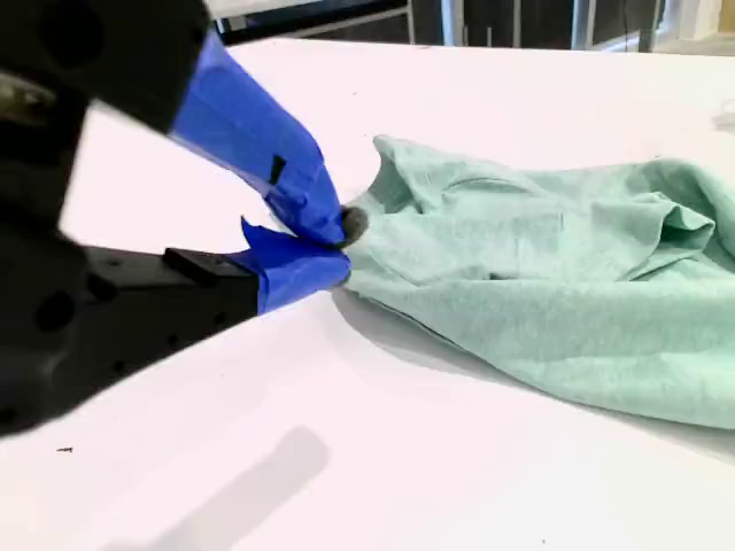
In camera coordinates, the spot at pixel (335, 440) has a depth of 14.3 cm.
The spot at pixel (335, 440) lies at a distance from the spot at pixel (366, 304) of about 6.9 cm.
As the crow flies, the spot at pixel (627, 324) to the spot at pixel (593, 292) is 1.4 cm.
Between the spot at pixel (598, 318) and the spot at pixel (366, 304), the one closer to the camera is the spot at pixel (598, 318).
